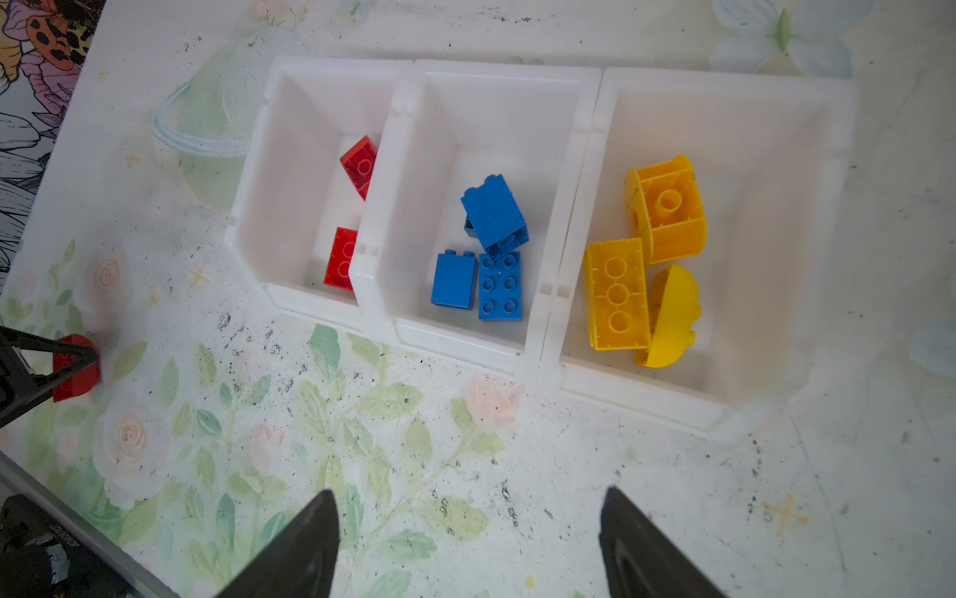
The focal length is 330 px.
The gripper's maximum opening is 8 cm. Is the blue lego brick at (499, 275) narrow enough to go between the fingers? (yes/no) Yes
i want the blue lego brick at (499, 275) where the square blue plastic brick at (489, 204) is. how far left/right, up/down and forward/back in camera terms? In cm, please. 0.9 cm to the left, 4.1 cm up, 3.0 cm back
